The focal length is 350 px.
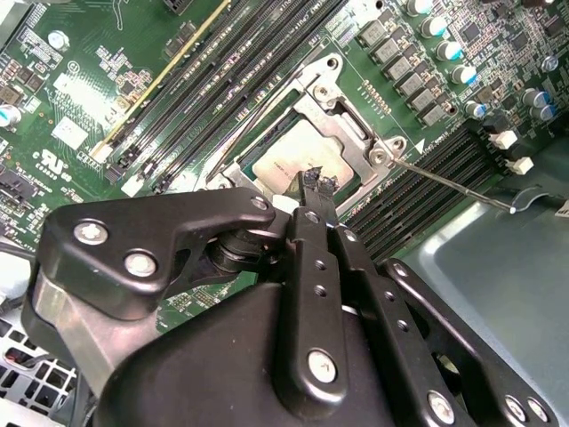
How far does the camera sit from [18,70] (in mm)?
157

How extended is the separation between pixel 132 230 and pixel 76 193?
0.13m

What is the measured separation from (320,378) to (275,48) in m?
0.14

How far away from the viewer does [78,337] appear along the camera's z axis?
0.07 meters

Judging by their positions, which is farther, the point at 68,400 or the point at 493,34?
the point at 68,400

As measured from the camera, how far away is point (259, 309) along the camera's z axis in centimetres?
8.2

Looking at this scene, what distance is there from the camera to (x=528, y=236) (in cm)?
17.8

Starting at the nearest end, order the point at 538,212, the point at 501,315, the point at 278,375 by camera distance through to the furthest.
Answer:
the point at 278,375 → the point at 501,315 → the point at 538,212

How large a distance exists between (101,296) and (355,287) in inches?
2.71

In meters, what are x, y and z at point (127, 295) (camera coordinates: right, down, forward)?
(-0.030, 0.016, 0.067)

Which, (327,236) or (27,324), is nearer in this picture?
(27,324)

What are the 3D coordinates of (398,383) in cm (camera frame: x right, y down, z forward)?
(2.4, 3.6, 7.2)

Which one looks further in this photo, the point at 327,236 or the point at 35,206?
the point at 35,206

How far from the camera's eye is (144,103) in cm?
16.8

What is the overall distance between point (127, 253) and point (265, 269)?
5.4cm

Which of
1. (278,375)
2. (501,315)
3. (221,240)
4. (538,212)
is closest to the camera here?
(278,375)

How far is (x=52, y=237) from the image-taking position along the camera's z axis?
0.07m

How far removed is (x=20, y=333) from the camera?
0.23 m

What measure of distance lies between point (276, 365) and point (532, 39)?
198mm

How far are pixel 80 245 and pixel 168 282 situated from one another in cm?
1.8

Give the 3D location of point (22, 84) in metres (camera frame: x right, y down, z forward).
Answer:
(-0.120, -0.058, 0.160)

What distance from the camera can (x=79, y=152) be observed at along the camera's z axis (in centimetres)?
17.6

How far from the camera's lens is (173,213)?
3.63 inches
